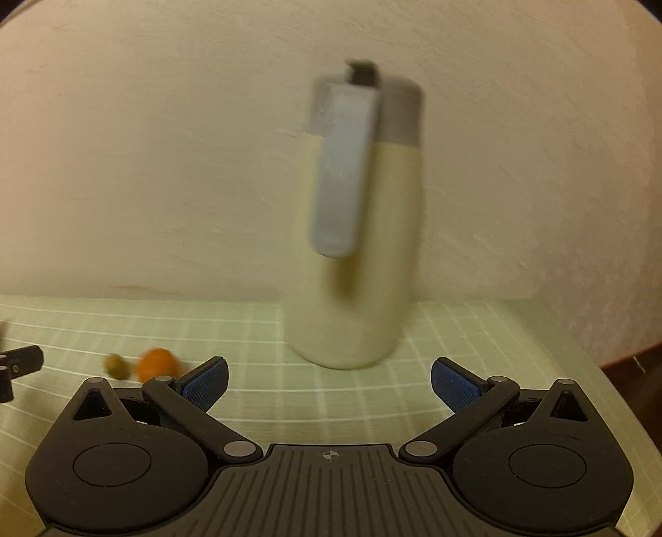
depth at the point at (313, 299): 270 mm
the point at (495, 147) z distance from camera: 341 mm
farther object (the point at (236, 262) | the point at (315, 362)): the point at (236, 262)
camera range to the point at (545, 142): 337 mm
